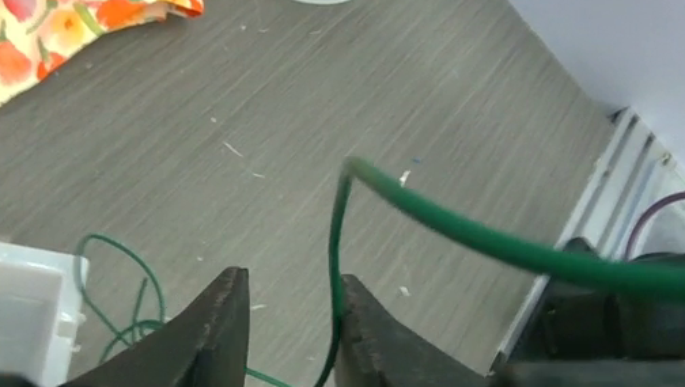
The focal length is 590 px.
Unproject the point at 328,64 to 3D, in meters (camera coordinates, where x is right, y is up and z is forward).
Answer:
(-0.013, 0.107, 0.495)

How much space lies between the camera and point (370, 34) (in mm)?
532

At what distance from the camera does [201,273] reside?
1.251 feet

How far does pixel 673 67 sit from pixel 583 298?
0.307 meters

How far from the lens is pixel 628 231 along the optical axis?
0.633 m

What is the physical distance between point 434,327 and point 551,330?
110 mm

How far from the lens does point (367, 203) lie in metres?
0.470

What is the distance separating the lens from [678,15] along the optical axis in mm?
608

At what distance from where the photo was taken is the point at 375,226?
1.532 feet

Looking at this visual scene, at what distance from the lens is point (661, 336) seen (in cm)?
40.6

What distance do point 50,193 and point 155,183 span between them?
0.215ft

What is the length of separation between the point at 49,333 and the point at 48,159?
0.449 ft

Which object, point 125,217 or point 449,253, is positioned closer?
point 125,217

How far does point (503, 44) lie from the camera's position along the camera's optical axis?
24.67 inches

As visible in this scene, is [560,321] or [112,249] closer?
[112,249]

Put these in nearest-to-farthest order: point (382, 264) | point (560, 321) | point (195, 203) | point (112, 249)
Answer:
point (112, 249)
point (195, 203)
point (382, 264)
point (560, 321)

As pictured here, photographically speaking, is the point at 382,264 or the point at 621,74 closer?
the point at 382,264

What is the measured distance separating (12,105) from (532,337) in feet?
1.423

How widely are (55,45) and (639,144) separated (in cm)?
61.8

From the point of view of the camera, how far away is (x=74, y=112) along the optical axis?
371mm

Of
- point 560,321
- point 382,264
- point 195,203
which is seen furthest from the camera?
point 560,321

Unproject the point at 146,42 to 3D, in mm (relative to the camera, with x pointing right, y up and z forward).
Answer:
(-141, 108, 414)

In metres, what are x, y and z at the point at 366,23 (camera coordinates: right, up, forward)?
(0.020, 0.151, 0.533)
